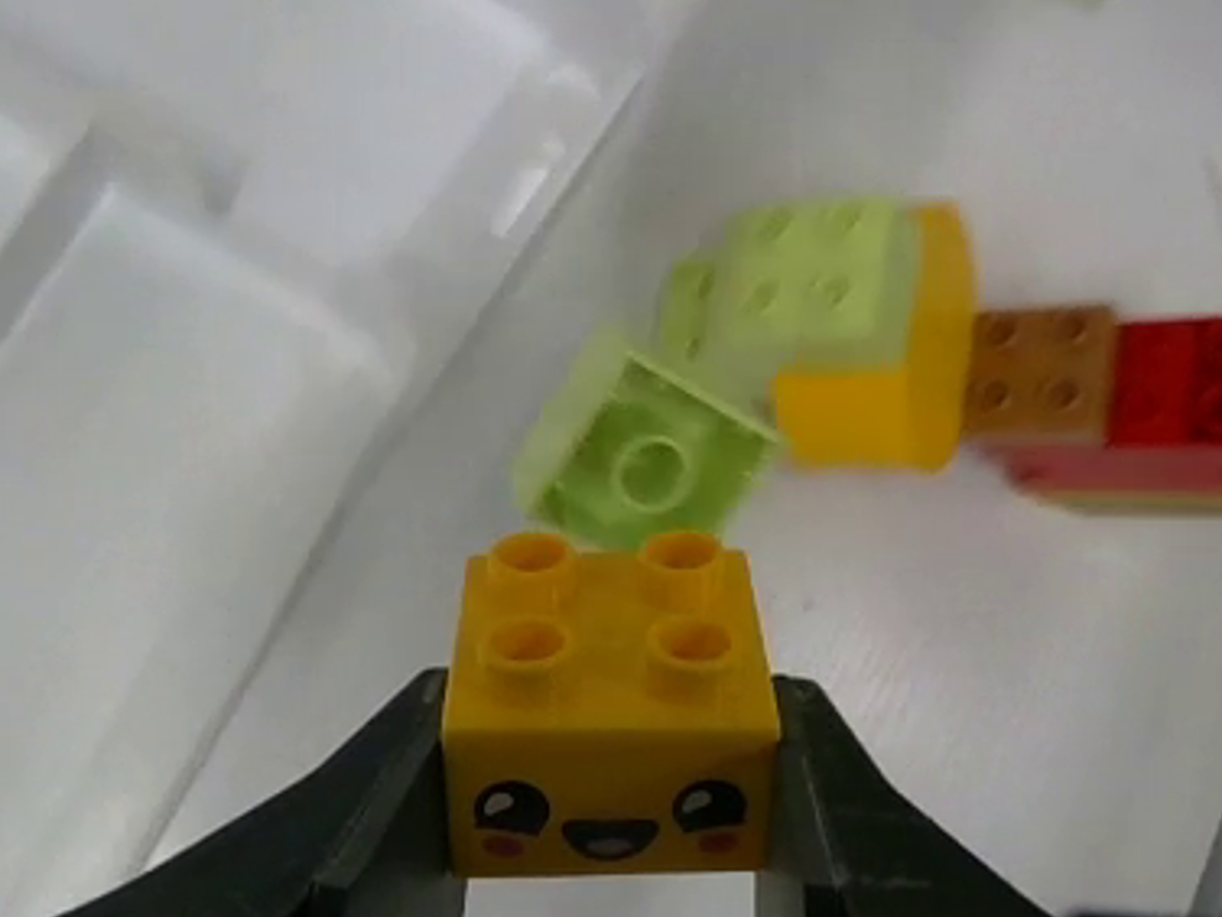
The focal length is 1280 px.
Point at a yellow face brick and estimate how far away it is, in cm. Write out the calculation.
Location: (606, 697)
Edges: (446, 705), (775, 705)
Apparent size = 775 − 446 = 329 px
Real size ≈ 3.1 cm
Depth = focal length × real size / apparent size = 1280 × 3.1 / 329 = 12.1 cm
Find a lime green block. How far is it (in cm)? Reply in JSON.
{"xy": [635, 453], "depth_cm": 27.7}
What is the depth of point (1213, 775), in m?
0.351
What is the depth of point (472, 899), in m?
0.287
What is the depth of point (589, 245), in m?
0.315
